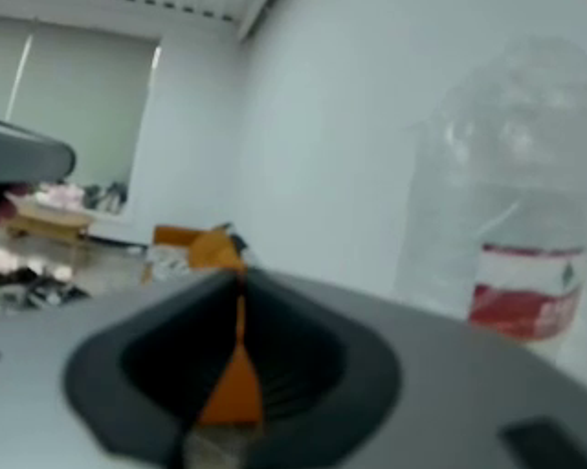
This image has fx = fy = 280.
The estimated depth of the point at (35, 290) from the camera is 1501 millimetres.
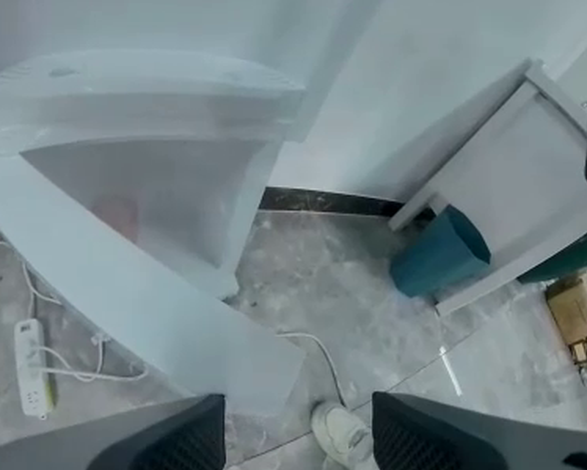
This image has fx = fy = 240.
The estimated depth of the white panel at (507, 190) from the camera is 611 millimetres.
